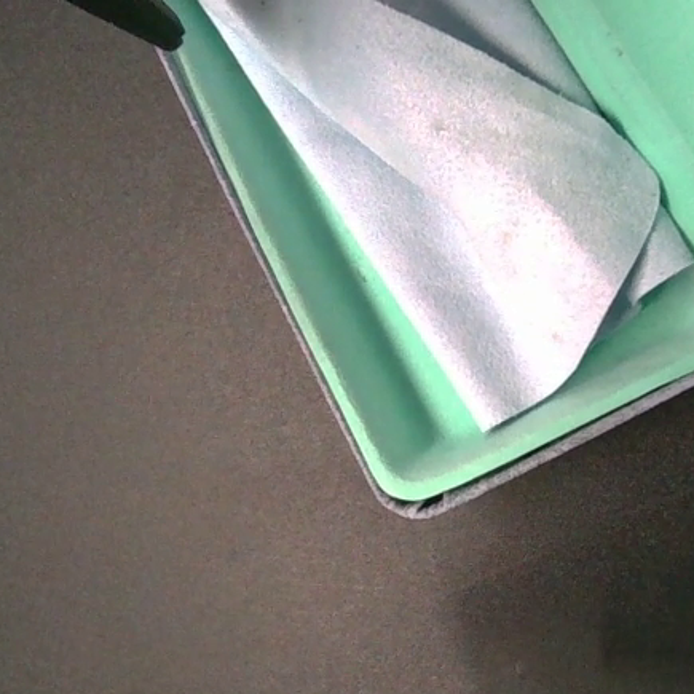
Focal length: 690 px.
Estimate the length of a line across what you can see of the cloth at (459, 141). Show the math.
True size ≈ 4.6 cm
Edge pixels: (343, 219), (570, 68)
Apparent size = √((570 − 343)² + (219 − 68)²) = 273 px
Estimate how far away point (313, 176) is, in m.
0.134
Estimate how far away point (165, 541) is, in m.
0.151
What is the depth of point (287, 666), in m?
0.143
